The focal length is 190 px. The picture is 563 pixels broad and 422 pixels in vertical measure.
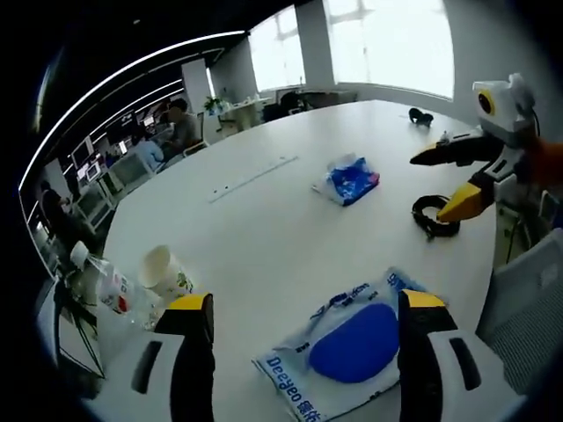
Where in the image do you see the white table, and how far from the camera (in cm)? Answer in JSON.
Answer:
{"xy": [264, 237], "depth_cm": 31.9}

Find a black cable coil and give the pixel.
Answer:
(434, 215)

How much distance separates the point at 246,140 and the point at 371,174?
2.086 ft

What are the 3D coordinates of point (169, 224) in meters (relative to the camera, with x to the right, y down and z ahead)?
(-0.334, 0.020, 0.394)

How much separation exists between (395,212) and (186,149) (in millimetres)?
2196

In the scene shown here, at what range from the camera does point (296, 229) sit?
1.063 ft

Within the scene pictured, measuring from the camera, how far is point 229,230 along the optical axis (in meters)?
0.345

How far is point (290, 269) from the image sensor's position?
0.264 m

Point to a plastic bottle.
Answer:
(110,286)

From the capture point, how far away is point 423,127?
0.729m

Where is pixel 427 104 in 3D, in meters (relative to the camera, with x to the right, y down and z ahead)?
(1.455, -1.277, 1.439)

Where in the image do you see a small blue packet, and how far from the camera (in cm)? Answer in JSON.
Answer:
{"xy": [352, 178], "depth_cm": 39.3}

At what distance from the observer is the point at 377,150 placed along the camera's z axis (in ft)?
1.742

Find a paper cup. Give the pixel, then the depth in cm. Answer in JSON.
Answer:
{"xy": [164, 268], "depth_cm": 18.9}

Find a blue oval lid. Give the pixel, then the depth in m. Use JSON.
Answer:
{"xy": [352, 356], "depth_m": 0.151}

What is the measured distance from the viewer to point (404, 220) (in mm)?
301

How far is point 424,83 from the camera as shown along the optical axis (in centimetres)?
134.0

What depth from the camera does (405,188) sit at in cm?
36.9

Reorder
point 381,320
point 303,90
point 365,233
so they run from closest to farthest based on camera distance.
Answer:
point 381,320 < point 365,233 < point 303,90

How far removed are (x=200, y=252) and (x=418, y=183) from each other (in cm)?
50.1

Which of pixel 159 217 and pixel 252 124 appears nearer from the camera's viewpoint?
pixel 159 217

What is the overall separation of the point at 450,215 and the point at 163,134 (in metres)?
2.833

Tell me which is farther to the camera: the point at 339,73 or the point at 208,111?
the point at 208,111
